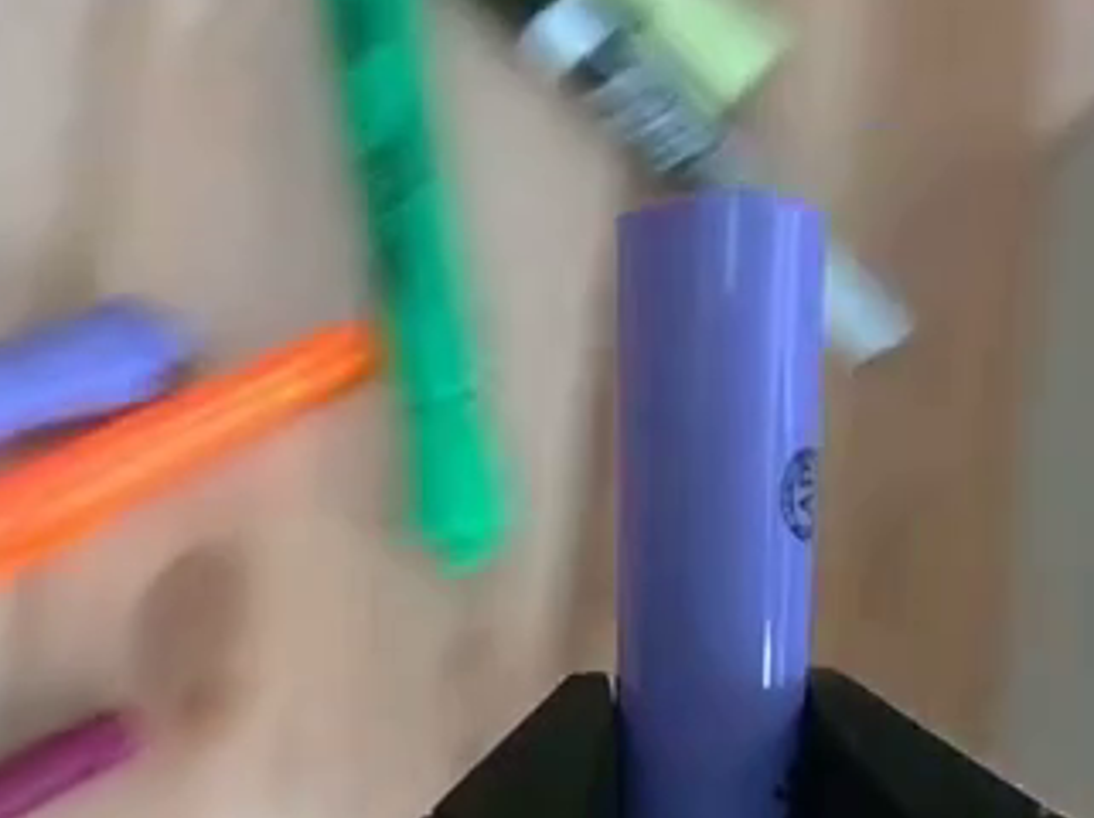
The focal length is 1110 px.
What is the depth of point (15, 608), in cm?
19.2
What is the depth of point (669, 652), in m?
0.092
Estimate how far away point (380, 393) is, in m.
0.205
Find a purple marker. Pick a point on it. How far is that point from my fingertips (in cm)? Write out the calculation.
Where the fingertips would meet: pixel (712, 714), depth ≈ 10.9 cm
Purple marker: pixel (713, 594), depth ≈ 9.1 cm
Forward = object depth - fingertip depth = 9.1 - 10.9 = -1.8 cm
Right of the fingertips ≈ -0.2 cm
Down from the fingertips ≈ -1.3 cm
Straight-line distance = √(forward² + right² + down²) = √((-1.8)² + (-0.2)² + (-1.3)²) = 2.2 cm
